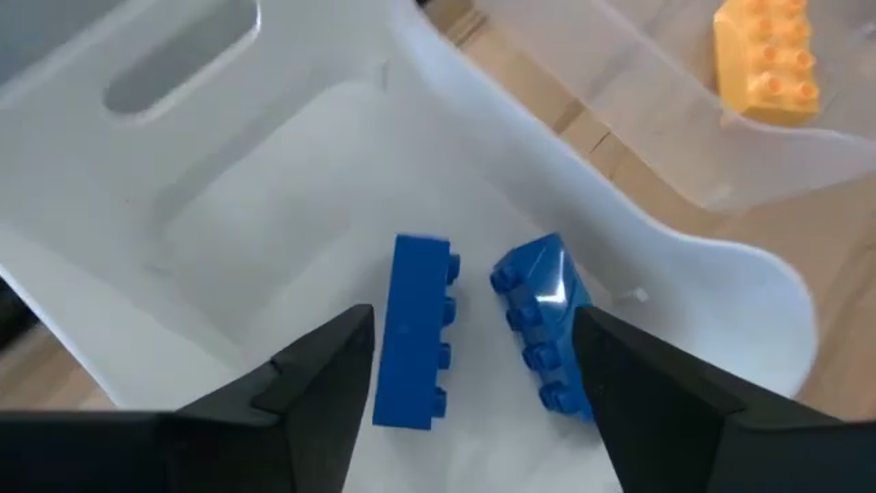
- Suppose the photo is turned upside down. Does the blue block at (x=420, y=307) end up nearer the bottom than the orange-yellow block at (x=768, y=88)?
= no
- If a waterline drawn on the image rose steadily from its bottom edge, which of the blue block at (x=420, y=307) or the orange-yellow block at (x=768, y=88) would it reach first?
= the blue block
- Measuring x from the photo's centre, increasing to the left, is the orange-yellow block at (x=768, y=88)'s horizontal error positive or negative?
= negative
